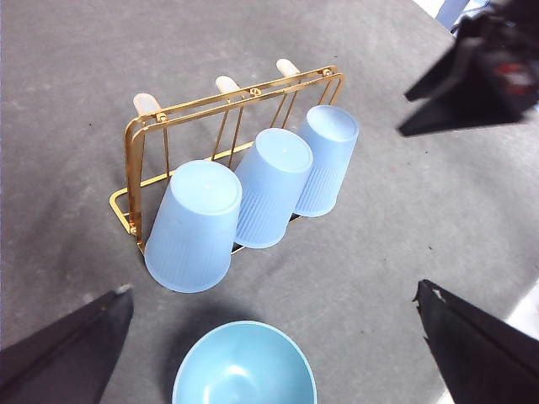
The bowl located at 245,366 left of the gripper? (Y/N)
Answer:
Y
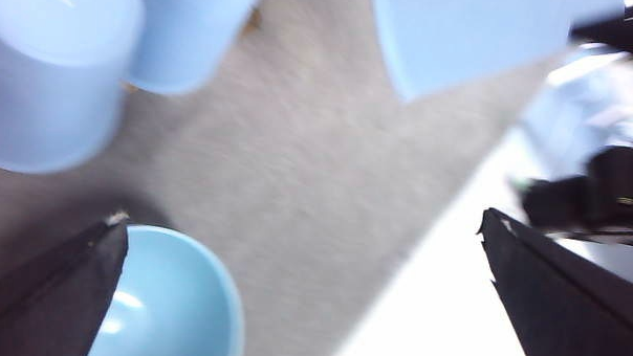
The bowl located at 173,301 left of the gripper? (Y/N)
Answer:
Y
